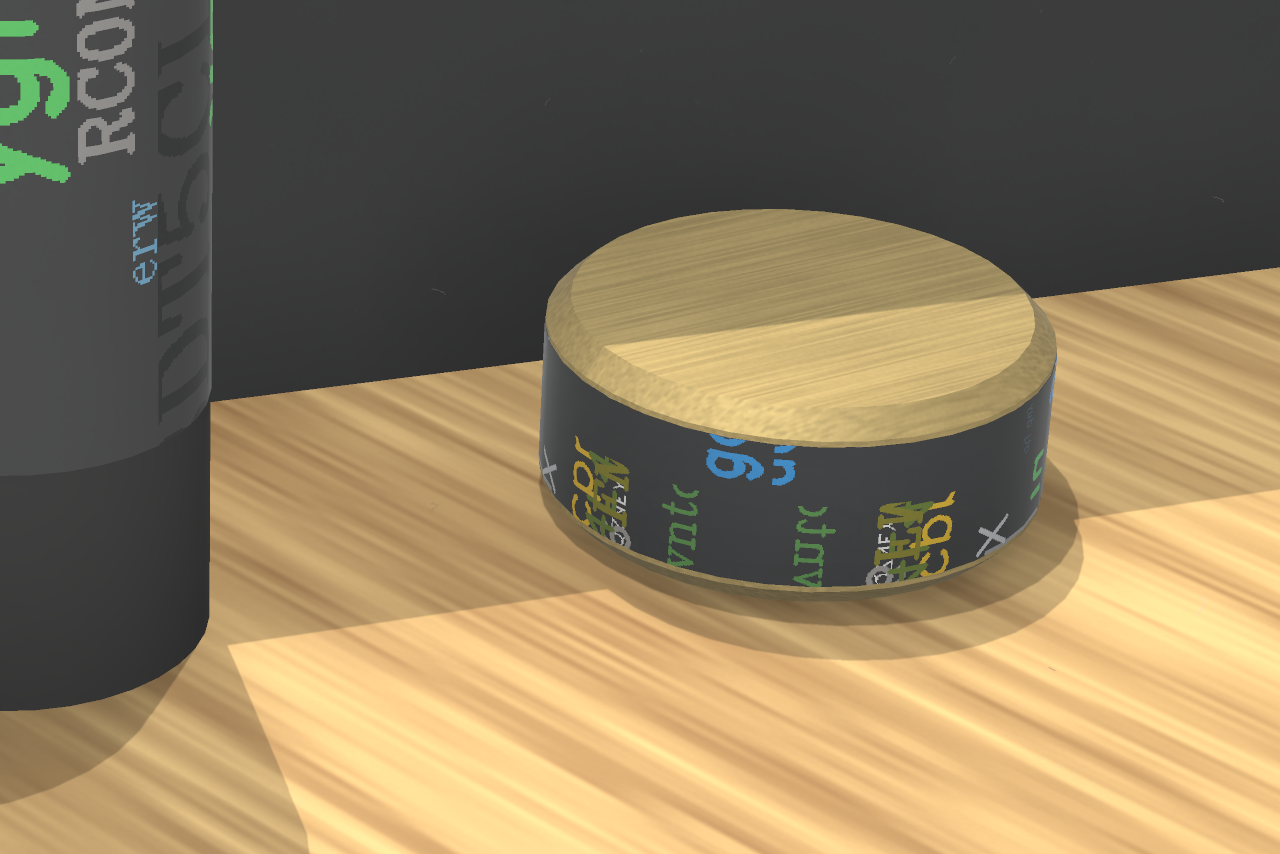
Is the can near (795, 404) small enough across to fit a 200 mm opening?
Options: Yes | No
Yes
